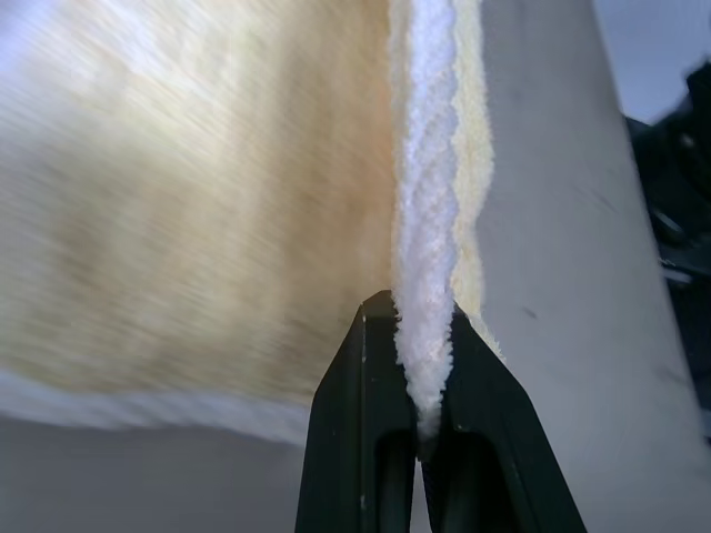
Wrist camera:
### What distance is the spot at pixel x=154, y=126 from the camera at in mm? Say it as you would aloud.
One hundred twenty-two millimetres.

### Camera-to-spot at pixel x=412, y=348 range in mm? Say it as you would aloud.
Sixty-seven millimetres.

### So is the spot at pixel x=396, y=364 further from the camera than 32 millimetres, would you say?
Yes.

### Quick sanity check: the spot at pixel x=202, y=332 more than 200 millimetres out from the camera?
No.

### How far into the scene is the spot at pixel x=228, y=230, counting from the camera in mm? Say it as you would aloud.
One hundred fifteen millimetres.

